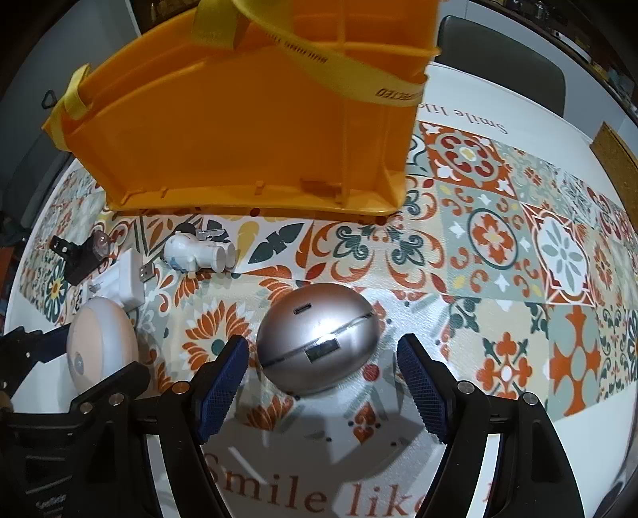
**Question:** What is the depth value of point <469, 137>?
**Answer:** 20.7cm.

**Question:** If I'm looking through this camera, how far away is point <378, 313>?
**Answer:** 13.9cm.

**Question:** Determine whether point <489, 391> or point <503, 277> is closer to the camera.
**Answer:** Point <489, 391>.

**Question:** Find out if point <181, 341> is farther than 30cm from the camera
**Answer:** No.

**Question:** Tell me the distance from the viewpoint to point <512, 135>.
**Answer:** 21.6cm.

